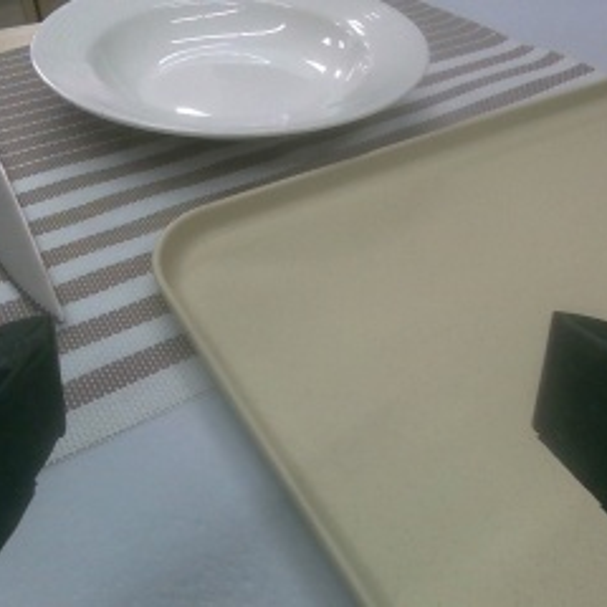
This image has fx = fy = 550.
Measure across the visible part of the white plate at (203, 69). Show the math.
True span ≈ 19.0 cm
Opposite edges: (36, 69), (423, 69)
Span in pixels = 423 - 36 = 387 px
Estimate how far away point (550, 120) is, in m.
0.301
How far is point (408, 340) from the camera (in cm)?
19.7
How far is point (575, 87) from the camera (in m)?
0.333
